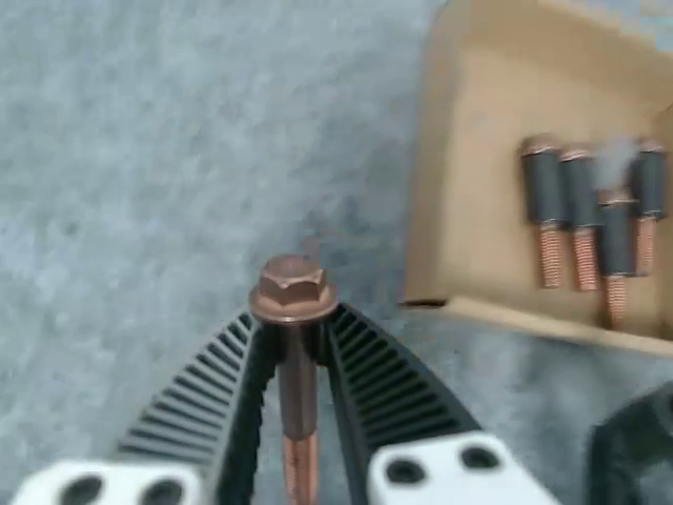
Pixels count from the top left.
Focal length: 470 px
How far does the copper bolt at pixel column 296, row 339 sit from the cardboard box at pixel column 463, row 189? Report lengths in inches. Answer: About 5.8 in.
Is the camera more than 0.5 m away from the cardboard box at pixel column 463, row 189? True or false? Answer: false
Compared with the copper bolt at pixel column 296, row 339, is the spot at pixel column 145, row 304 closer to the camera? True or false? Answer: false
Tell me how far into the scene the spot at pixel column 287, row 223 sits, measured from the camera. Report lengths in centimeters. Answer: About 20.7 cm from the camera.
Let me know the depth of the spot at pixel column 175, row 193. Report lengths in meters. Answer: 0.198 m, roughly.
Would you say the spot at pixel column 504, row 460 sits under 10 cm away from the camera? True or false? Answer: true
